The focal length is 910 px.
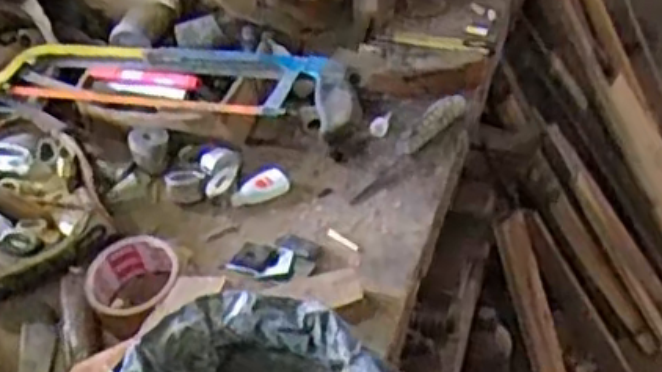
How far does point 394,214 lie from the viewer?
92.3 cm

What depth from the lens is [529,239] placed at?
1.467 m

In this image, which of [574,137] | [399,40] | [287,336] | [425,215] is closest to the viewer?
[287,336]

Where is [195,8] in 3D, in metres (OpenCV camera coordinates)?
(-0.162, -0.212, 1.086)

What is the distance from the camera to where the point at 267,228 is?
0.924 meters

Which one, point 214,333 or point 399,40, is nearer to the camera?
point 214,333

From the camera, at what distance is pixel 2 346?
0.837 m

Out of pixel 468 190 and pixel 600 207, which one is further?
pixel 600 207

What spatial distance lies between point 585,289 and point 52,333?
974mm

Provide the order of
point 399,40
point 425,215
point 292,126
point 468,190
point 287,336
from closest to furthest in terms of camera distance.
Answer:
point 287,336, point 425,215, point 292,126, point 399,40, point 468,190

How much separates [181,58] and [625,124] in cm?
95.4

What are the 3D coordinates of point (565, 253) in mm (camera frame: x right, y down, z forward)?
(397, 114, 1525)

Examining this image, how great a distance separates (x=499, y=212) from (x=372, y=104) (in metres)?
0.482

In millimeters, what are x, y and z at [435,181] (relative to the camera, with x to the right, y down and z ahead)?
(109, -5, 945)

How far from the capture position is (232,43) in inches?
42.00

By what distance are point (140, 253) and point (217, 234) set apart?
0.304 ft

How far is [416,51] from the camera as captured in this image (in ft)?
3.648

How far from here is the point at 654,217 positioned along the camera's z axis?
1.649 meters

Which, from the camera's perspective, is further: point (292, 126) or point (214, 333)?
point (292, 126)

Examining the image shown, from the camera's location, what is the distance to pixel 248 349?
44.9 cm

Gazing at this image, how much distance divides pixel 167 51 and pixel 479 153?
605 mm

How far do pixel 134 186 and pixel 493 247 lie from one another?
635 mm

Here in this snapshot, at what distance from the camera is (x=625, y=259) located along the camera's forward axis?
158.0 centimetres
